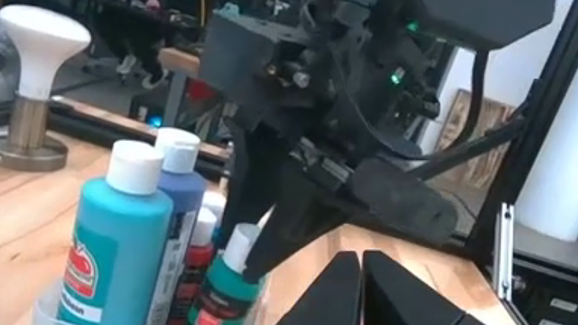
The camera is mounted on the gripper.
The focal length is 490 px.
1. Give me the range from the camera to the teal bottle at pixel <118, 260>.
27.3 centimeters.
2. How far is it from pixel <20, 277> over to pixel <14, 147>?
25.3 centimeters.
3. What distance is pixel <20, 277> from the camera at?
40.3 centimeters.
